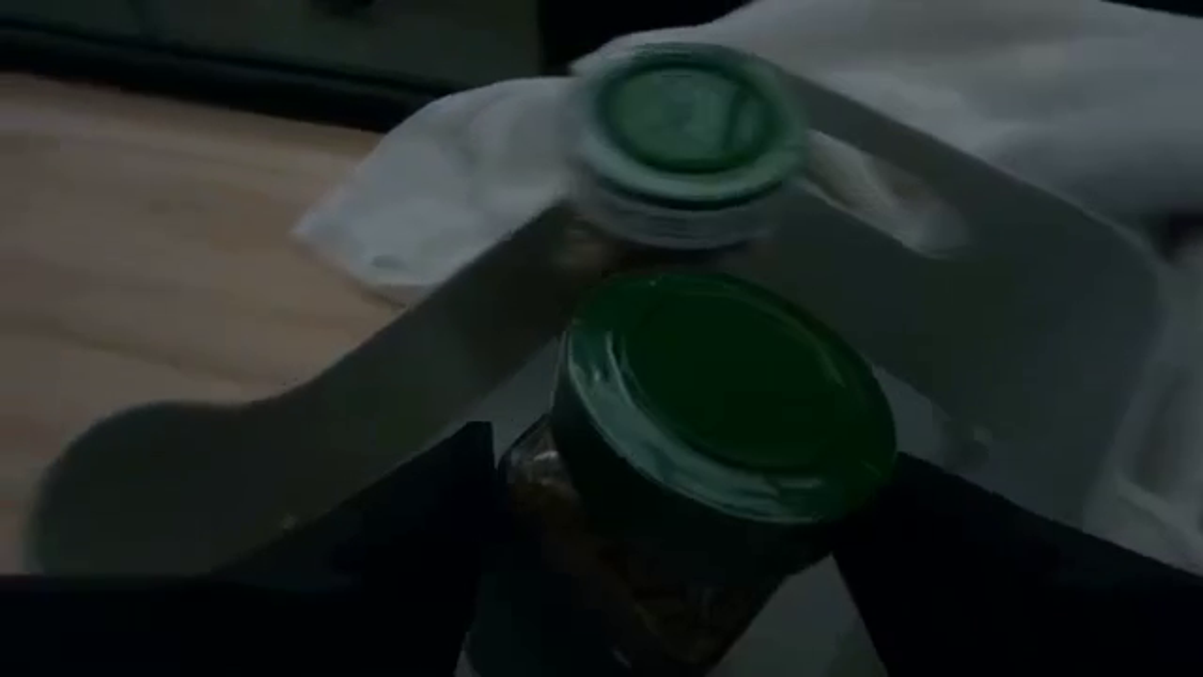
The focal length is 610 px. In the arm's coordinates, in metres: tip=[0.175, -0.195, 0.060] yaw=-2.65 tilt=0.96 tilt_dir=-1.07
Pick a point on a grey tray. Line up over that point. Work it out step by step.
Grey tray: pixel (1053, 339)
Going straight down, the gripper lands at: (666, 446)
Error right in the image ~ 0.101 m
Error up in the image ~ 0.040 m
Image right, in the arm's axes = (cos(yaw), sin(yaw)) = (cos(-2.65), sin(-2.65)) = (-0.882, -0.472)
Image up, in the arm's axes = (-sin(yaw), cos(yaw)) = (0.472, -0.882)
Move = error right * image right + error up * image up = 0.101 * (-0.882, -0.472) + 0.040 * (0.472, -0.882) = (-0.070, -0.083) m
Target = tip + move = (0.175, -0.195) + (-0.070, -0.083) = (0.105, -0.278) m
Distance to move = sqrt((-0.070)**2 + (-0.083)**2) = 0.109 m
Lined up before moving (within 0.02 m)? 0.109 >= 0.02, so no
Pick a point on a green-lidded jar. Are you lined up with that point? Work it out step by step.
Green-lidded jar: pixel (724, 407)
Going straight down, the gripper lands at: (666, 446)
Error right in the image ~ 0.005 m
Error up in the image ~ -0.010 m (as if seen from straight overhead; perspective puts the point's pixel above the landing spot)
Image right, in the arm's axes = (cos(yaw), sin(yaw)) = (cos(-2.65), sin(-2.65)) = (-0.882, -0.472)
Image up, in the arm's axes = (-sin(yaw), cos(yaw)) = (0.472, -0.882)
Move = error right * image right + error up * image up = 0.005 * (-0.882, -0.472) + (-0.010) * (0.472, -0.882) = (-0.009, 0.006) m
Target = tip + move = (0.175, -0.195) + (-0.009, 0.006) = (0.166, -0.189) m
Distance to move = sqrt((-0.009)**2 + 0.006**2) = 0.011 m
Lined up (within 0.02 m)? 0.011 < 0.02, so yes
